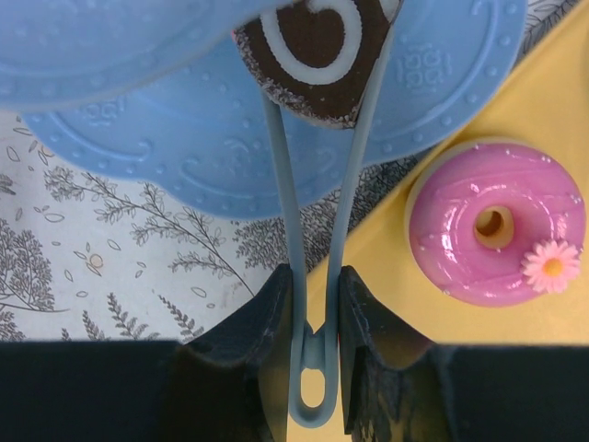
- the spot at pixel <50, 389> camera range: 3.2 centimetres
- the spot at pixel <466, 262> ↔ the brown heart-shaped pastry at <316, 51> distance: 9.5 centimetres
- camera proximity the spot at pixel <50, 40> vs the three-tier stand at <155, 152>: The spot at pixel <50, 40>
